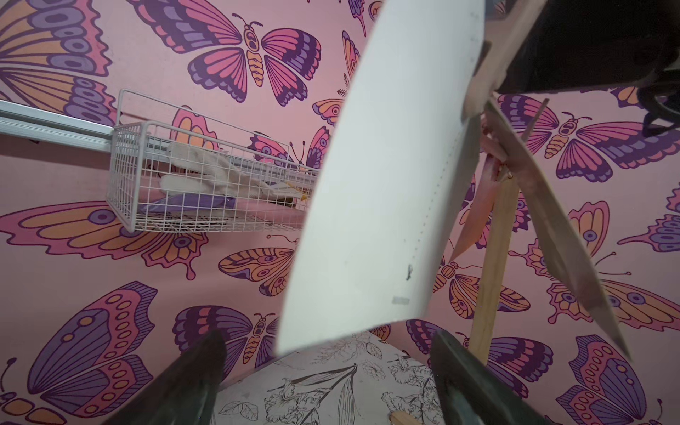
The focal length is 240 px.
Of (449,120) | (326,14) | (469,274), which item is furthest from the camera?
(469,274)

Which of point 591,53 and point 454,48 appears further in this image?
point 591,53

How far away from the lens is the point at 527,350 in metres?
0.553

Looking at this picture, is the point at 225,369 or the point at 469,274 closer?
the point at 225,369

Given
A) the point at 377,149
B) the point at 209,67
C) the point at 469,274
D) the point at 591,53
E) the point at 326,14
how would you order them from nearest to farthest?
the point at 377,149 → the point at 591,53 → the point at 209,67 → the point at 326,14 → the point at 469,274

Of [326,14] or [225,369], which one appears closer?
[225,369]

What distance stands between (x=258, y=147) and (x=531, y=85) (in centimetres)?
42.0

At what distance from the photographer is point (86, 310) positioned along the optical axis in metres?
0.317

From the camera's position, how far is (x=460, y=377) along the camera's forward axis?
0.075m

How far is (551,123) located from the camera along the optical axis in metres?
0.546

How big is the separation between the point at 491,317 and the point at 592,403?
0.382 metres

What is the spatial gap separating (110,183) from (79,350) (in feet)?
0.717

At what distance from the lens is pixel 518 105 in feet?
1.931

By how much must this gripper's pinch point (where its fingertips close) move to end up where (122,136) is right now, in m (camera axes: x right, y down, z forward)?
(-0.223, -0.124, 0.163)

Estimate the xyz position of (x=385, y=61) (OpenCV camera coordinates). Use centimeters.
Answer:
(1.3, -3.3, 5.7)

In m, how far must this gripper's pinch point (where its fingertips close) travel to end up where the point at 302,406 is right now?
0.472

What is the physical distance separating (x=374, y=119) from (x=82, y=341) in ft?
1.537

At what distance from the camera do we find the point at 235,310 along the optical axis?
1.610ft

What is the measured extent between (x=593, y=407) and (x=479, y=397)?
724 millimetres

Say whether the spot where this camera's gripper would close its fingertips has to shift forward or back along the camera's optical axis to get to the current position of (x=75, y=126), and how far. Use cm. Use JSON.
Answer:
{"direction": "forward", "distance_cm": 16.2}

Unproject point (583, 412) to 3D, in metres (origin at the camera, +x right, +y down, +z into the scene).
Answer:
(0.523, 0.393, 0.491)

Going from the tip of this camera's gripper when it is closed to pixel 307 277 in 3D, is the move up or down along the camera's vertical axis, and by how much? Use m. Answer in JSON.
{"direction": "up", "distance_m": 0.036}

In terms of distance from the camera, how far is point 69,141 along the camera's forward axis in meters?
0.257

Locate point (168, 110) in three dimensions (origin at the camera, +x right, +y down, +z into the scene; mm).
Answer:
(-236, -135, 352)

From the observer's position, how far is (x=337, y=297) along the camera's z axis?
0.063 meters

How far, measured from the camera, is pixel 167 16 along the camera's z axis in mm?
333

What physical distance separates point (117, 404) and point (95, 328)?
126mm
